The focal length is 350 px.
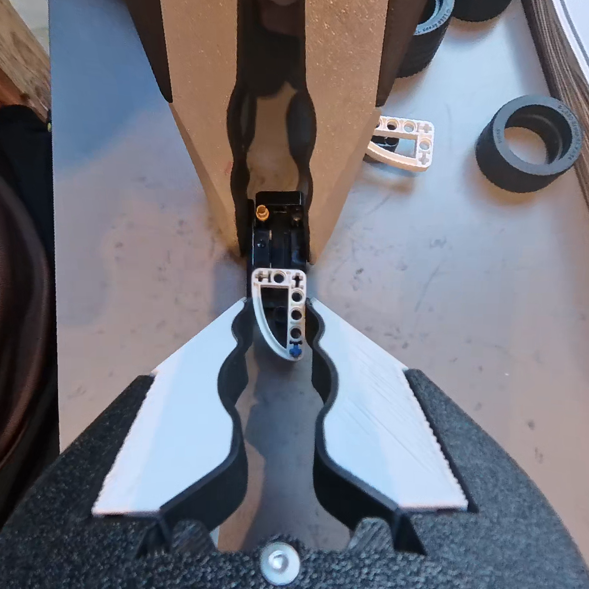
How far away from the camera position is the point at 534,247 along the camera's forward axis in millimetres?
178

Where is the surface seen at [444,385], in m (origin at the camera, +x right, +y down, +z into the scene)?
(0.068, 0.043, 0.158)

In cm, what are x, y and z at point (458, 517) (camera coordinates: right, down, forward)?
(2.9, 4.0, 5.8)

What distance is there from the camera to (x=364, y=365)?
0.320 feet

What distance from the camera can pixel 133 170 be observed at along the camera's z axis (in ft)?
0.600

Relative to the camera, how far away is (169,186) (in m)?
0.181

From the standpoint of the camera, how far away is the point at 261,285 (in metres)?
0.153

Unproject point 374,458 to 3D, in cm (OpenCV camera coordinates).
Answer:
(1.6, 3.4, 6.9)

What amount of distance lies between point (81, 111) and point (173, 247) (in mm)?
89

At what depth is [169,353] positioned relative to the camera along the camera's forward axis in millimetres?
159

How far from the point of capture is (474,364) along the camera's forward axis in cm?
16.2

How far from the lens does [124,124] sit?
0.621 feet

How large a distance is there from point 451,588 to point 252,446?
4.52 inches

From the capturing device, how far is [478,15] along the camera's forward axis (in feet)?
0.682
